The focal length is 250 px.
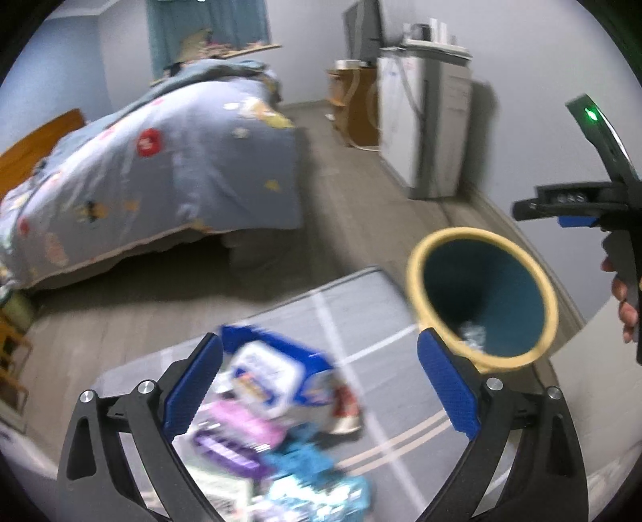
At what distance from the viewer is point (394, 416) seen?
0.755ft

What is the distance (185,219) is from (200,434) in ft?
1.581

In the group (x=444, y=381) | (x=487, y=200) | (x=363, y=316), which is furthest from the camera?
(x=487, y=200)

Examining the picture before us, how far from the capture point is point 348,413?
0.219 meters

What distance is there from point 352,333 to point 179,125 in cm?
55.1

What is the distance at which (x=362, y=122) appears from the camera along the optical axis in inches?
49.32

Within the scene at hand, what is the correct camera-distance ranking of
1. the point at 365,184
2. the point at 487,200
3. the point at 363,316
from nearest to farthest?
the point at 363,316 < the point at 487,200 < the point at 365,184

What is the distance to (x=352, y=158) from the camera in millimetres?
1238

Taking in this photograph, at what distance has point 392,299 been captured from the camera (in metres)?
0.335

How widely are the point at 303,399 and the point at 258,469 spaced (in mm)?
104

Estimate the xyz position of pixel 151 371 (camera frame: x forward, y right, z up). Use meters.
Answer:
(0.281, -0.254, -0.159)

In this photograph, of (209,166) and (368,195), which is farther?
(368,195)

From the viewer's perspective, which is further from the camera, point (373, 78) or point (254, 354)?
point (373, 78)

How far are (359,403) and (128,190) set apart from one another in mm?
683

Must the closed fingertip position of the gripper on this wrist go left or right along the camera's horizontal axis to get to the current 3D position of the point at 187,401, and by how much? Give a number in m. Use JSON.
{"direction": "left", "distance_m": 0.048}

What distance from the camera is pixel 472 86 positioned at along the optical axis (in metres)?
0.622

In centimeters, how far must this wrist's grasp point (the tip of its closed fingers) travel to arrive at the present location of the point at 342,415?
14.8

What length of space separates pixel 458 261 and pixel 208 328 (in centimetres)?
60.9

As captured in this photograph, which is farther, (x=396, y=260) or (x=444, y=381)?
(x=396, y=260)

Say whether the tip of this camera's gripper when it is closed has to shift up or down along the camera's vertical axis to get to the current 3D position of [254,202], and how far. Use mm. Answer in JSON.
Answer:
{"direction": "up", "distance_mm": 175}

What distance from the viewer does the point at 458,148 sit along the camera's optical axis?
767 mm

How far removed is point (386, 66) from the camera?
2.379 feet

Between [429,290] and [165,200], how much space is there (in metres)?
0.623

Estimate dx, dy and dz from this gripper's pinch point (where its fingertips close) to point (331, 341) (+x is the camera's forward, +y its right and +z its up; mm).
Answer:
(175, 13, -62)

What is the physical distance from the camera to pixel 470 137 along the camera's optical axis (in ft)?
2.522

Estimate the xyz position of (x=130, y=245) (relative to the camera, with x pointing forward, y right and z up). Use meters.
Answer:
(0.565, -0.559, 0.059)

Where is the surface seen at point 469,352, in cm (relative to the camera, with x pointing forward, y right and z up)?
(23.3, 16.8, -9.9)
